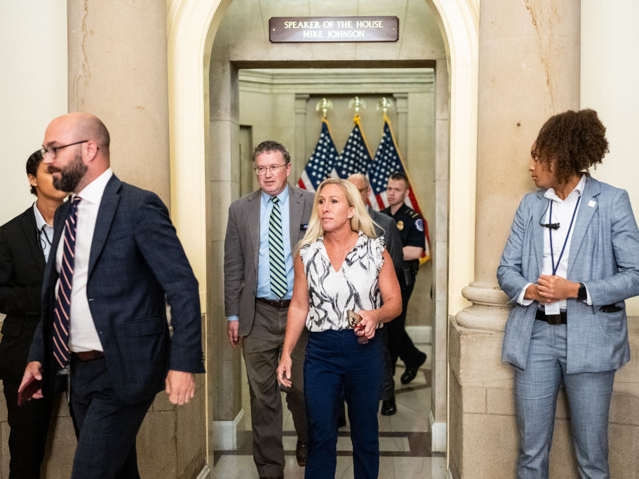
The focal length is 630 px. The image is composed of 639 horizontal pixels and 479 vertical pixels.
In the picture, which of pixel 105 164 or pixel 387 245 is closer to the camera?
pixel 105 164

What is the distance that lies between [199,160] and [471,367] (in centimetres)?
194

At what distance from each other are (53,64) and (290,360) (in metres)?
2.36

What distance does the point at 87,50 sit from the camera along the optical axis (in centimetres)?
324

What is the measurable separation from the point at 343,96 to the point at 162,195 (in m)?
5.04

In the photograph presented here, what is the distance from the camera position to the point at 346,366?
110 inches

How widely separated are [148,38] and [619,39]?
8.43 ft

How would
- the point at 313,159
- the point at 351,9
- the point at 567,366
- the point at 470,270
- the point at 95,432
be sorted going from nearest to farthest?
the point at 95,432, the point at 567,366, the point at 470,270, the point at 351,9, the point at 313,159

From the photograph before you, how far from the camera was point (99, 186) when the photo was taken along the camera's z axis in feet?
7.17

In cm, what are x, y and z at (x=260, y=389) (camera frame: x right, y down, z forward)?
(-34, 87, 370)

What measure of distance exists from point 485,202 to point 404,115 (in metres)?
4.88

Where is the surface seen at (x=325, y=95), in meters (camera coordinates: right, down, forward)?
(0.07, -1.82, 8.01)

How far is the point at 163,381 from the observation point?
7.33 feet

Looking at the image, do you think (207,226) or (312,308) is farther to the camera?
(207,226)

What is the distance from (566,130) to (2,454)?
3037mm

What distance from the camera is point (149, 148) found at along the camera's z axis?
130 inches

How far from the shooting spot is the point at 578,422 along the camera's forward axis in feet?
8.56

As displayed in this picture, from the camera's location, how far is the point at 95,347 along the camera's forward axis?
7.01 feet

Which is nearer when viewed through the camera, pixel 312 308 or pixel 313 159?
pixel 312 308

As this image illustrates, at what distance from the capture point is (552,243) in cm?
265

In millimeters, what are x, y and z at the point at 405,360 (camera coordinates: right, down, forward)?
(813, 1153, 6006)

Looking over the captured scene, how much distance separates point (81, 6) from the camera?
3.25m

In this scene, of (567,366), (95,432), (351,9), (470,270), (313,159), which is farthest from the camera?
(313,159)
